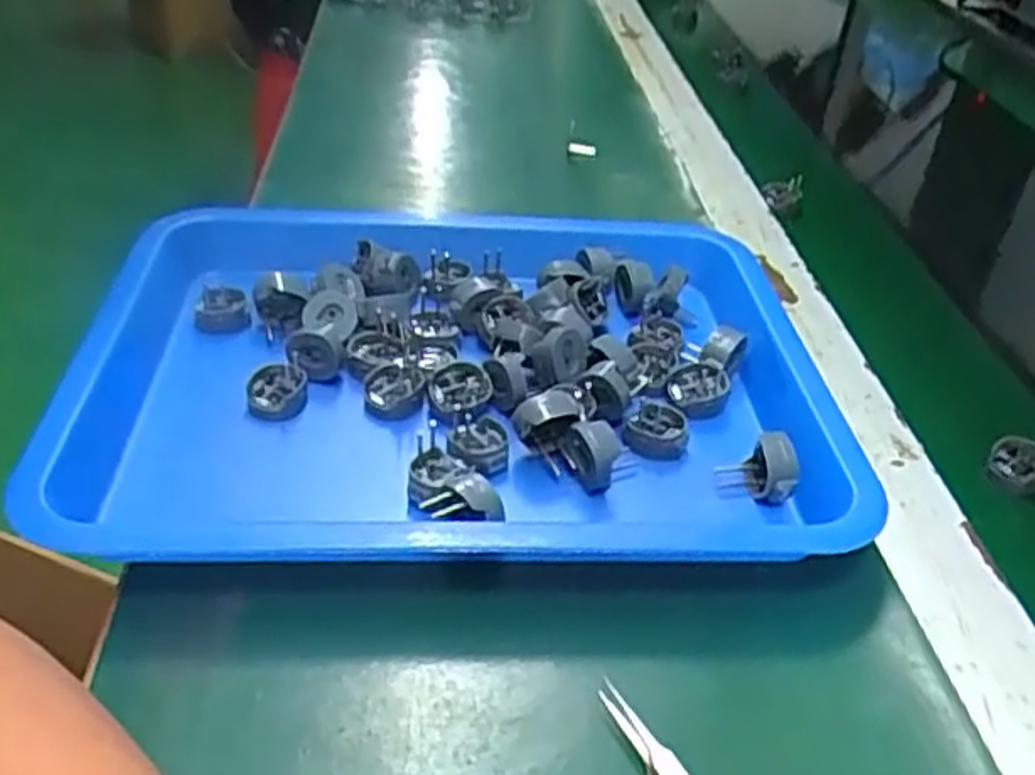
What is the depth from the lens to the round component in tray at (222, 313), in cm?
49.0
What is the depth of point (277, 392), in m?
0.432
